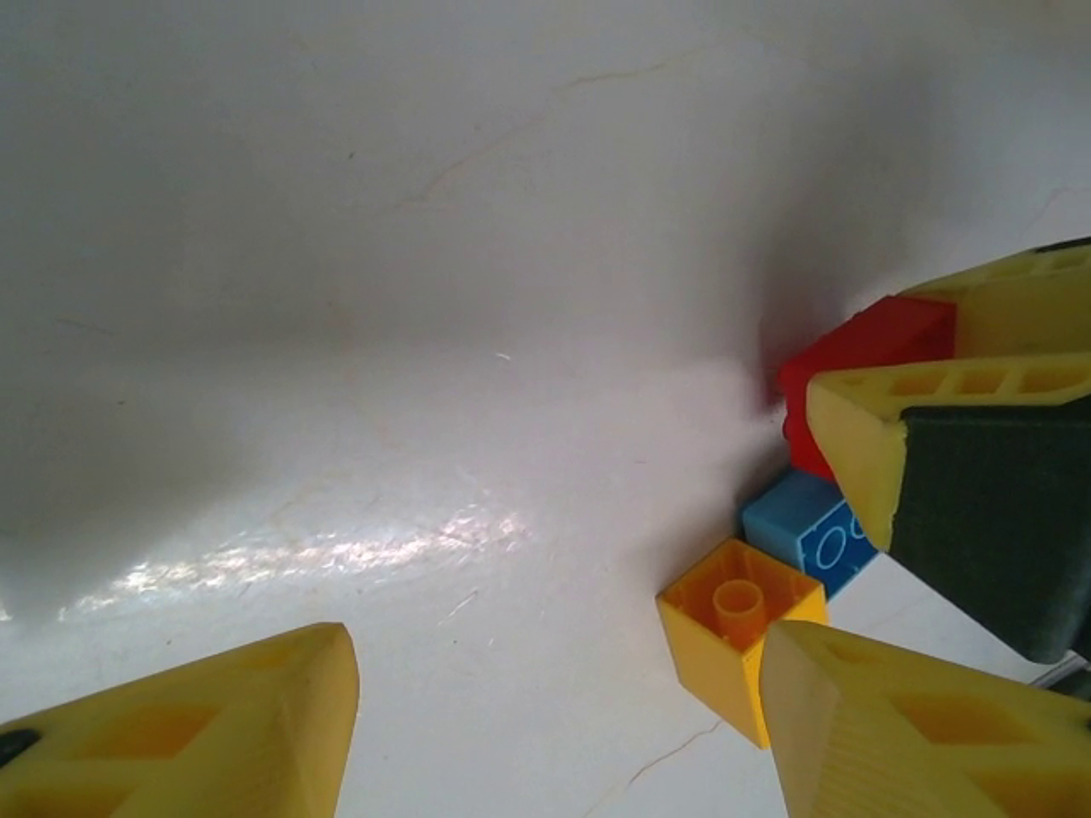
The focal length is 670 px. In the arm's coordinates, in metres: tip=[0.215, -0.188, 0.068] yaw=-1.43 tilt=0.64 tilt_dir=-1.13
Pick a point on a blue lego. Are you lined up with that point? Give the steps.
Blue lego: at (802, 520)
Spot straight below the gripper: (403, 524)
Gap right in the image: about 0.104 m
Gap up in the image: about -0.021 m
Image right, in the arm's axes = (cos(yaw), sin(yaw)) = (cos(-1.43), sin(-1.43)) = (0.140, -0.990)
Image up, in the arm's axes = (-sin(yaw), cos(yaw)) = (0.990, 0.140)
Move = gap right * image right + gap up * image up = 0.104 * (0.140, -0.990) + (-0.021) * (0.990, 0.140) = (-0.006, -0.106) m
New position = tip + move = (0.215, -0.188) + (-0.006, -0.106) = (0.209, -0.294) m
Length of the move = sqrt((-0.006)^2 + (-0.106)^2) = 0.106 m
Lined up (within 0.02 m)? 0.106 >= 0.02, so no
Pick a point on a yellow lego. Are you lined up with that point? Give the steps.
Yellow lego: at (718, 609)
Spot straight below the gripper: (403, 524)
Gap right in the image: about 0.077 m
Gap up in the image: about -0.040 m
Image right, in the arm's axes = (cos(yaw), sin(yaw)) = (cos(-1.43), sin(-1.43)) = (0.140, -0.990)
Image up, in the arm's axes = (-sin(yaw), cos(yaw)) = (0.990, 0.140)
Move = gap right * image right + gap up * image up = 0.077 * (0.140, -0.990) + (-0.040) * (0.990, 0.140) = (-0.029, -0.082) m
New position = tip + move = (0.215, -0.188) + (-0.029, -0.082) = (0.186, -0.270) m
Length of the move = sqrt((-0.029)^2 + (-0.082)^2) = 0.087 m
Lined up (within 0.02 m)? 0.087 >= 0.02, so no
